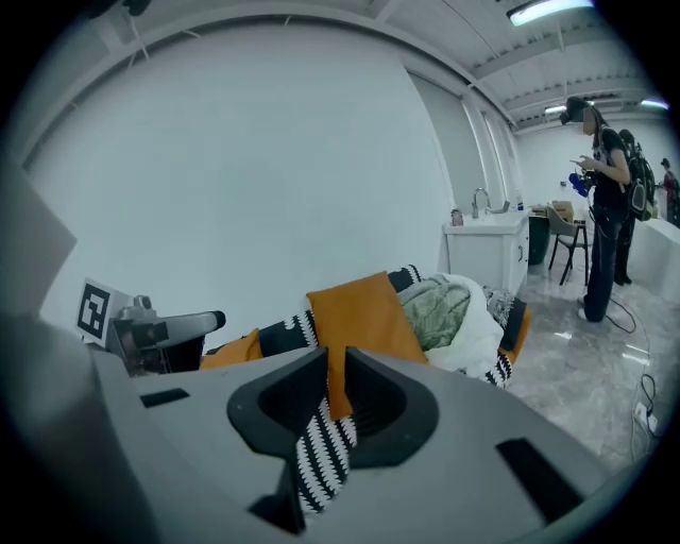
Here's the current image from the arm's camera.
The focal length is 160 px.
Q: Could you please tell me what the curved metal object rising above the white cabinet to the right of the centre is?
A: It is a faucet.
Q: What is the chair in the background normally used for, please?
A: A chair is normally used for sitting on.
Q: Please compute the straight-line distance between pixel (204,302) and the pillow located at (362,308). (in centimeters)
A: About 70.3 centimeters, straight-line.
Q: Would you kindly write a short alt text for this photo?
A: A fisheye view past a gripper shows orange, patterned and green fabric items by a white wall, with people standing in a bright room on the right.
